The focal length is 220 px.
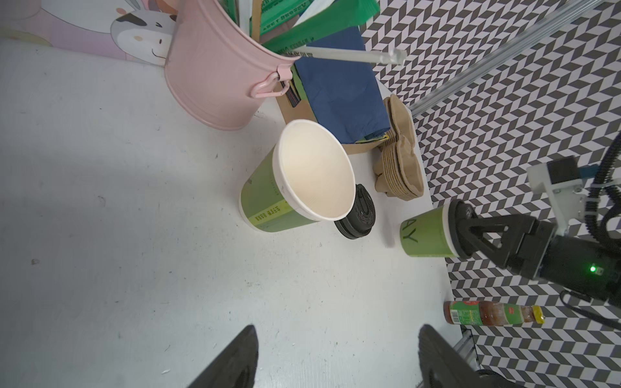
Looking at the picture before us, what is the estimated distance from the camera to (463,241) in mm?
324

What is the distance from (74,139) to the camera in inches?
6.65

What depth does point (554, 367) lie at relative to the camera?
52.8 centimetres

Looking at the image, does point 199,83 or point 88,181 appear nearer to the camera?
point 88,181

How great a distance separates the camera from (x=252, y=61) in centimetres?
17.8

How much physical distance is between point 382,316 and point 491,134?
1.999 ft

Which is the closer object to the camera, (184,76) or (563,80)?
(184,76)

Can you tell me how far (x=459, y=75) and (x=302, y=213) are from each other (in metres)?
0.788

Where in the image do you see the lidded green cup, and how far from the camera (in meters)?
(424, 233), 0.380 meters

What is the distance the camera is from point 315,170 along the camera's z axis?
0.760ft

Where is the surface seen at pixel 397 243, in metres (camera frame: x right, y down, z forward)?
(0.155, 0.074, 0.496)

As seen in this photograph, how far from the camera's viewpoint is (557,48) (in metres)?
0.571

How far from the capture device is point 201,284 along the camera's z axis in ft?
0.670

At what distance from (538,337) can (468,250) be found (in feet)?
1.536

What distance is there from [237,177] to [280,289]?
5.33 inches

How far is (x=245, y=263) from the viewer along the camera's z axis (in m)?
0.238

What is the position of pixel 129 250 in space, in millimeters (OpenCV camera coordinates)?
(-162, 32, 175)

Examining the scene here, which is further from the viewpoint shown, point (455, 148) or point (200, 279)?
point (455, 148)
